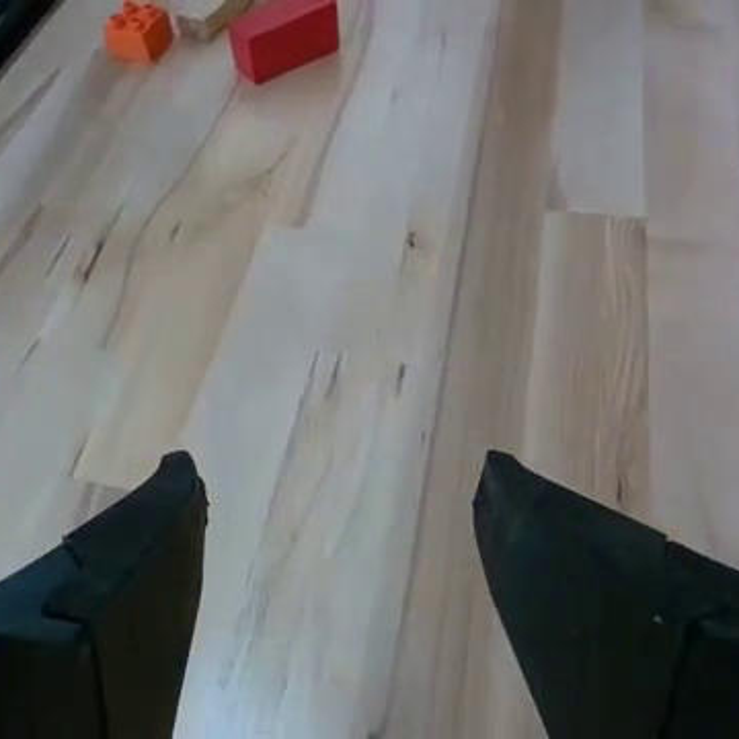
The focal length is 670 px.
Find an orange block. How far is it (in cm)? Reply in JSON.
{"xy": [136, 42], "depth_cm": 42.0}
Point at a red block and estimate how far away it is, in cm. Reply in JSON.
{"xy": [286, 33], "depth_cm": 38.6}
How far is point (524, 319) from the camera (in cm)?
27.9
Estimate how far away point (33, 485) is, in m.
0.27
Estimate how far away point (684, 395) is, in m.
0.25
